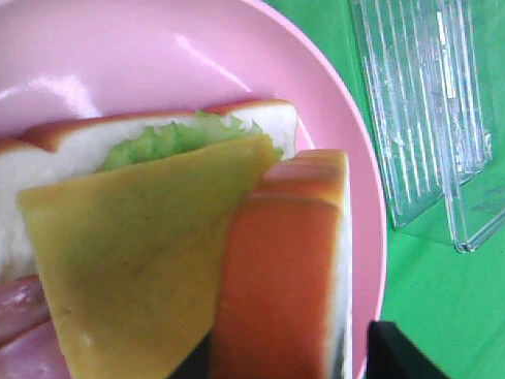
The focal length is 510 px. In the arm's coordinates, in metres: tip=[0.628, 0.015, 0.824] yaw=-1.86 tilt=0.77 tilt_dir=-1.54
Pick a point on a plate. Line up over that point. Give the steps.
Plate: at (92, 57)
Spot straight below the gripper: (176, 304)
Offset right in the picture ≈ -0.011 m
Offset up in the picture ≈ 0.077 m
Picture right, in the arm's axes = (cos(yaw), sin(yaw)) = (cos(-1.86), sin(-1.86)) = (-0.285, -0.958)
Picture up, in the arm's axes = (-sin(yaw), cos(yaw)) = (0.958, -0.285)
Move = offset right × picture right + offset up × picture up = -0.011 × (-0.285, -0.958) + 0.077 × (0.958, -0.285) = (0.077, -0.011) m
Goal = tip + move = (0.628, 0.015) + (0.077, -0.011) = (0.705, 0.004) m
Length of the move = √(0.077² + (-0.011)²) = 0.078 m
Lined up before moving (within 0.02 m)? 0.078 ≥ 0.02, so no
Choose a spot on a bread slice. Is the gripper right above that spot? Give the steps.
Bread slice: at (280, 336)
Spot straight below the gripper: (176, 304)
Offset right in the picture ≈ -0.034 m (measured in the arm's xy plane; from this camera angle, the point appears right of the landing spot)
Offset up in the picture ≈ 0.022 m (measured in the arm's xy plane; from this camera angle, the point appears below the landing spot)
Picture right, in the arm's axes = (cos(yaw), sin(yaw)) = (cos(-1.86), sin(-1.86)) = (-0.285, -0.958)
Picture up, in the arm's axes = (-sin(yaw), cos(yaw)) = (0.958, -0.285)
Move = offset right × picture right + offset up × picture up = -0.034 × (-0.285, -0.958) + 0.022 × (0.958, -0.285) = (0.031, 0.026) m
Goal = tip + move = (0.628, 0.015) + (0.031, 0.026) = (0.659, 0.041) m
Length of the move = √(0.031² + 0.026²) = 0.040 m
Lined up (within 0.02 m)? 0.040 ≥ 0.02, so no
